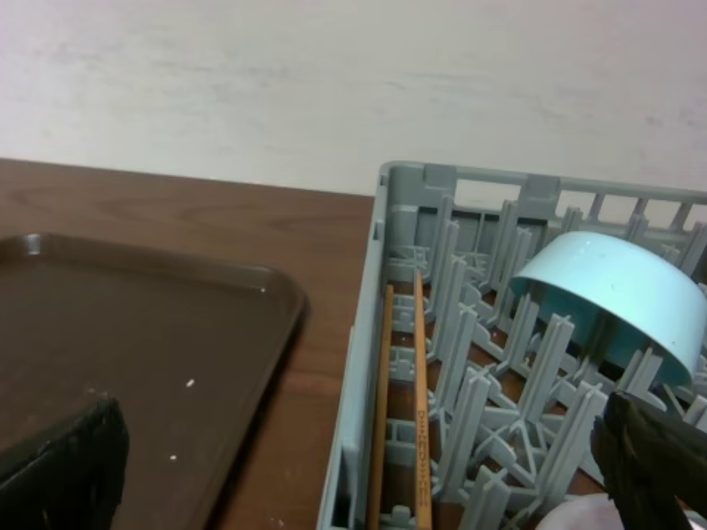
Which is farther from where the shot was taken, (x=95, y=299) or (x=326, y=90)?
(x=326, y=90)

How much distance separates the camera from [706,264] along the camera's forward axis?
42.8 cm

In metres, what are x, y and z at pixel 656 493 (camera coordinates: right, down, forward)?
(0.052, 0.039, 0.081)

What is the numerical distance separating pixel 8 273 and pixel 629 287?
47.5 centimetres

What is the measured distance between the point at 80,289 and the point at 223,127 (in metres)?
0.28

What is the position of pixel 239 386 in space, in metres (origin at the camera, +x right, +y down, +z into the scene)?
(-0.076, 0.081, 0.318)

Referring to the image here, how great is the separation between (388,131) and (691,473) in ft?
1.76

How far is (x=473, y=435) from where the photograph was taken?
23.2 cm

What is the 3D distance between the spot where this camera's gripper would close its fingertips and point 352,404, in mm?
94

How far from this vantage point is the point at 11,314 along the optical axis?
0.36 meters

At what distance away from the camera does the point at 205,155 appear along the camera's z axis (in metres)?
0.61

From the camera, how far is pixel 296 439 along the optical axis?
0.29 metres

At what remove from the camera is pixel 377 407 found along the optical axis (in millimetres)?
289

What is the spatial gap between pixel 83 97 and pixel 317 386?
1.640 feet

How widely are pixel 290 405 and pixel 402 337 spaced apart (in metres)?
0.10

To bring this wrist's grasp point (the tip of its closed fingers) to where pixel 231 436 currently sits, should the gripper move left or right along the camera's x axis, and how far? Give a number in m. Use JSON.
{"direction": "left", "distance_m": 0.071}

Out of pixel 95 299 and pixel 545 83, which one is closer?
pixel 95 299

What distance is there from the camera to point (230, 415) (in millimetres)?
296

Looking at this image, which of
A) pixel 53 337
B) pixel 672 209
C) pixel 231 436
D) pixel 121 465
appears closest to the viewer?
pixel 121 465

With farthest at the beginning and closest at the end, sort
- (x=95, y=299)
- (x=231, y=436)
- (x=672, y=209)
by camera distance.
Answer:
1. (x=672, y=209)
2. (x=95, y=299)
3. (x=231, y=436)

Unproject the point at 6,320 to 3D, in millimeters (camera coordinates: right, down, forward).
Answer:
(-262, 42, 358)

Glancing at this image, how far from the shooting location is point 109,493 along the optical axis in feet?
0.29

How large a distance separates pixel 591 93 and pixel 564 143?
59mm

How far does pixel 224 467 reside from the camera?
263 mm

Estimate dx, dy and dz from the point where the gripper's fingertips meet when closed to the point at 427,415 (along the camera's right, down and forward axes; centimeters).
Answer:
(4.5, 5.7, 19.6)

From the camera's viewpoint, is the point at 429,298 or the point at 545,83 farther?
the point at 545,83

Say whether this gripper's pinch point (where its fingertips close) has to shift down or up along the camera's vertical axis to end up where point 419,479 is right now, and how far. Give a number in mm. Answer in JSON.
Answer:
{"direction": "down", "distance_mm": 78}
